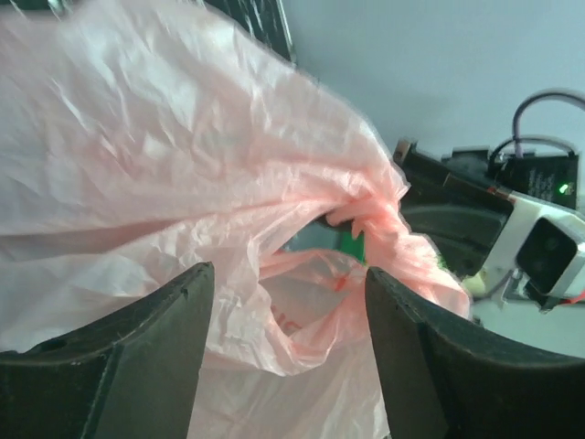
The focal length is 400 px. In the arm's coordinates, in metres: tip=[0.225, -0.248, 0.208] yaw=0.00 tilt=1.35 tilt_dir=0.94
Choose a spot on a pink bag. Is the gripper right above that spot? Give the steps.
Pink bag: pixel (131, 151)
Going straight down, the gripper lands at: (153, 264)
Offset right in the image ≈ 0.003 m
Offset up in the image ≈ 0.052 m
Image right, in the arm's axes = (cos(yaw), sin(yaw)) = (cos(0.00), sin(0.00)) = (1.000, 0.000)
Image up, in the arm's axes = (-sin(yaw), cos(yaw)) = (0.000, 1.000)
Move = offset right · image right + offset up · image up = 0.003 · (1.000, 0.000) + 0.052 · (0.000, 1.000) = (0.003, 0.052) m
Target = tip + move = (0.225, -0.248) + (0.003, 0.052) = (0.228, -0.196) m
Distance to move = √(0.003² + 0.052²) = 0.052 m
Lined up (within 0.02 m)? 0.052 ≥ 0.02, so no
